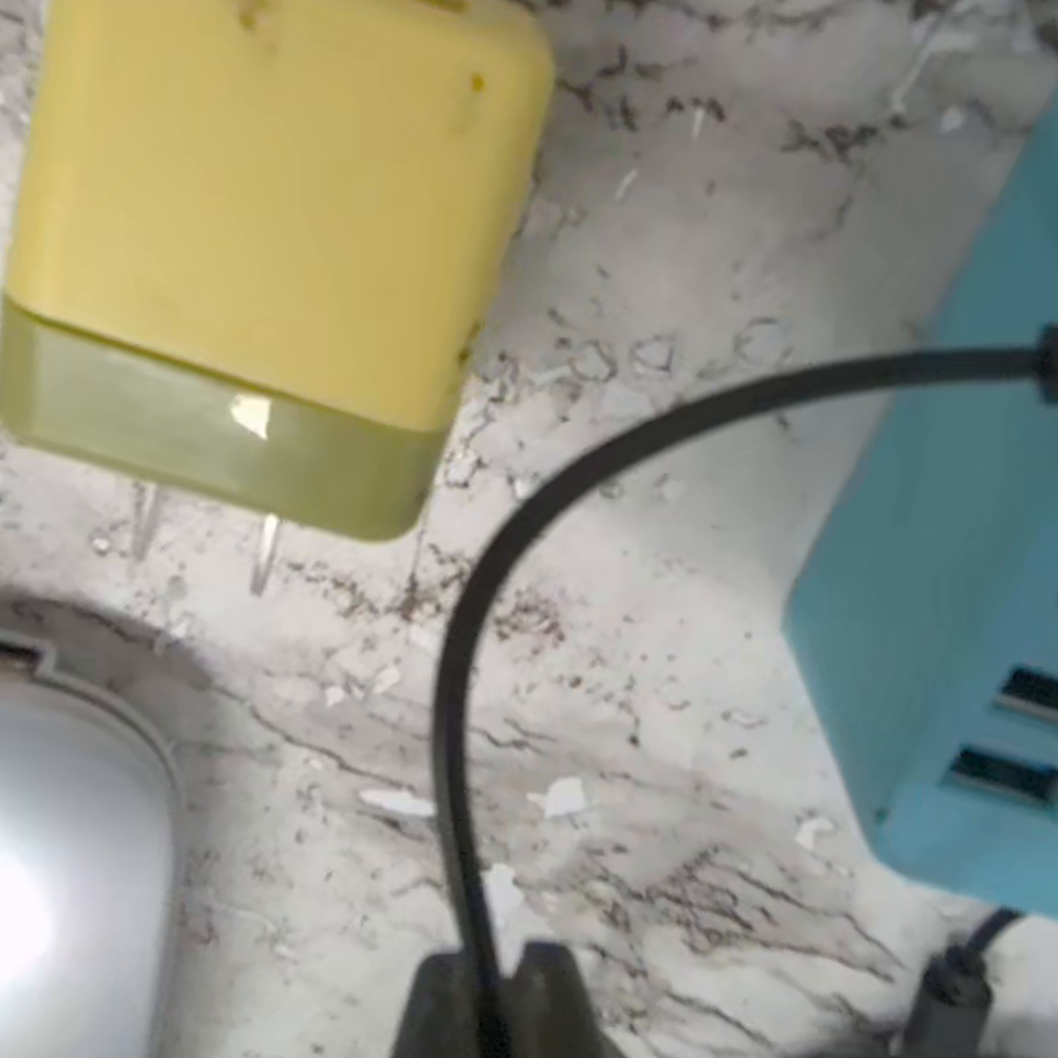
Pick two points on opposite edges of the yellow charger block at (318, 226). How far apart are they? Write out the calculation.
Real size: about 3.9 cm
Edge pixels: (30, 142), (496, 278)
Size in the image = sqrt((496 - 30)^2 + (278 - 142)^2) = 485 px
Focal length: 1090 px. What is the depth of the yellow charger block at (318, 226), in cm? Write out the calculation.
Depth = focal length * real size / size in the image = 1090 * 3.9 / 485 = 8.8 cm
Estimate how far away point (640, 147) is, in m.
0.112
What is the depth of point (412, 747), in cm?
14.9
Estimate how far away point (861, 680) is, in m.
0.115
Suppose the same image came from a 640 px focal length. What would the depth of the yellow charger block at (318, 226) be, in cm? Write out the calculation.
Depth = focal length * real size / size in the image = 640 * 3.9 / 485 = 5.1 cm
